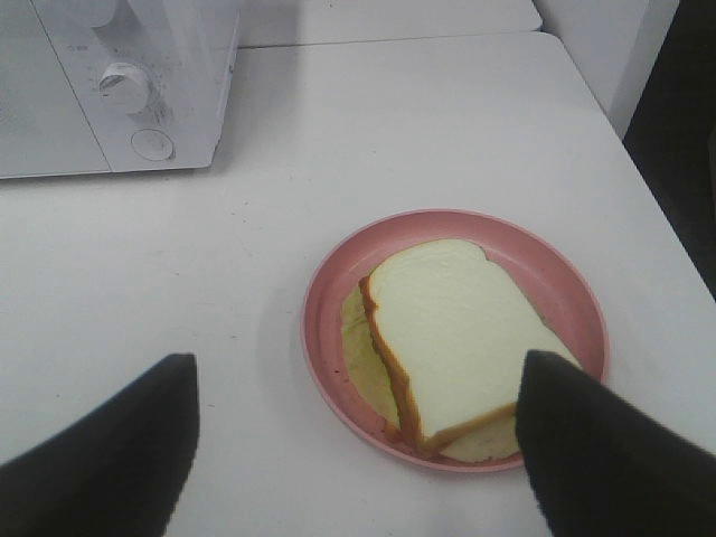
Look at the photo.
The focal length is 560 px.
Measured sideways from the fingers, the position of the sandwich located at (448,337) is 6.1 cm to the right.
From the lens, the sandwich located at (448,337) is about 35.1 cm away.
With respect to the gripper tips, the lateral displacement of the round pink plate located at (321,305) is 2.2 cm to the left.
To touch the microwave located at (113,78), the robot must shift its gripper 18.1 cm to the left, 3.9 cm up and 35.3 cm forward.
